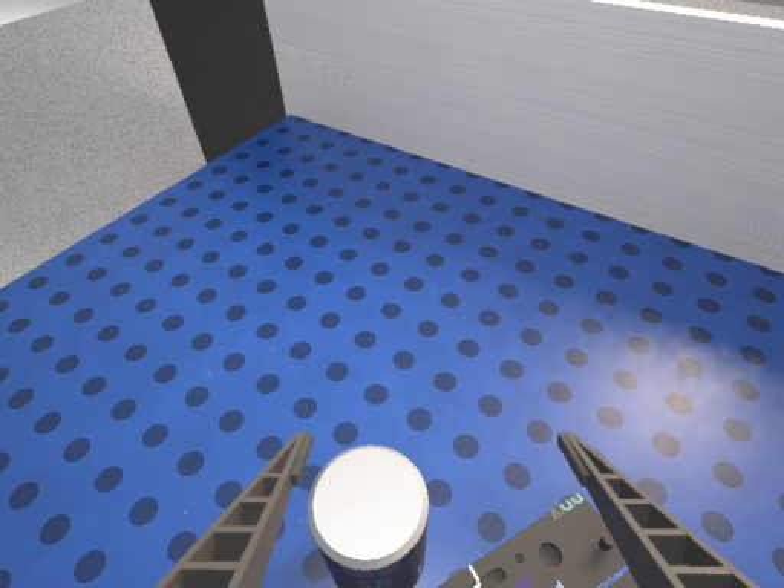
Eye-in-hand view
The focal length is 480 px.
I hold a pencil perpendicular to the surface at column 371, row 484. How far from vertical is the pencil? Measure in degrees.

0 deg

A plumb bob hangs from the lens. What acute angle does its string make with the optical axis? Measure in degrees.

43 deg

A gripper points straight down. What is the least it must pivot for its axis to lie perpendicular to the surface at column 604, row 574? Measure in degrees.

0 deg

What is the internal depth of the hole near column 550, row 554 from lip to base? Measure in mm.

6 millimetres

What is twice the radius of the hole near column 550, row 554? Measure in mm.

17 millimetres

